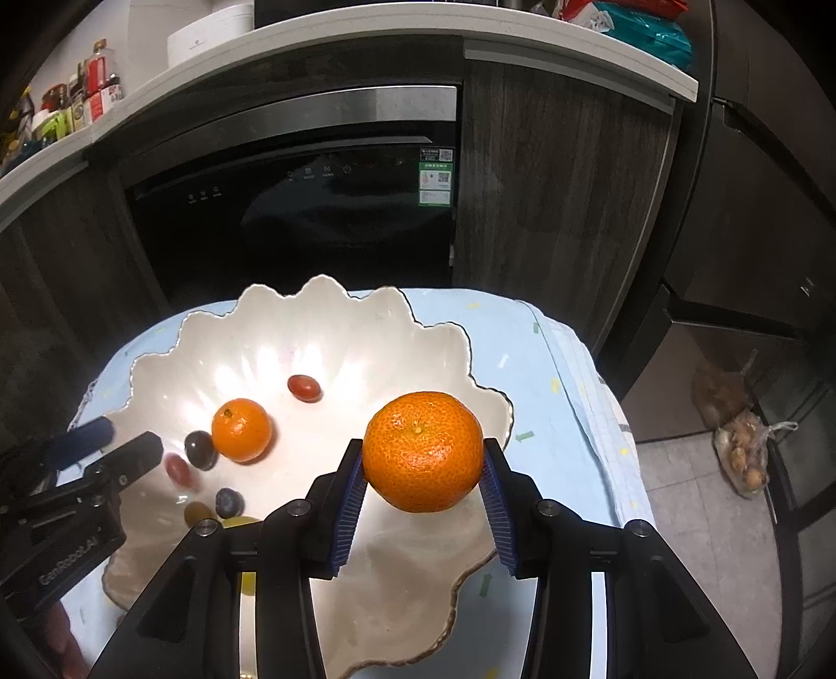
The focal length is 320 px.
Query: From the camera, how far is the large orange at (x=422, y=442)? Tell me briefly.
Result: The large orange at (x=422, y=442) sits 9.6 centimeters from the camera.
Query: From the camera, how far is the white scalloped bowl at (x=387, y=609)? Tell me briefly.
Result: The white scalloped bowl at (x=387, y=609) sits 12.6 centimeters from the camera.
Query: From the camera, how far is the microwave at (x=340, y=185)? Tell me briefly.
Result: The microwave at (x=340, y=185) sits 38.5 centimeters from the camera.
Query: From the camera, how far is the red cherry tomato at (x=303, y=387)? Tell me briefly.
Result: The red cherry tomato at (x=303, y=387) sits 23.1 centimeters from the camera.
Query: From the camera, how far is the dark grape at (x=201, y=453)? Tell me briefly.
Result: The dark grape at (x=201, y=453) sits 18.6 centimeters from the camera.
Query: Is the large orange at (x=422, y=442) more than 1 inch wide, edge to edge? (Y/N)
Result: Y
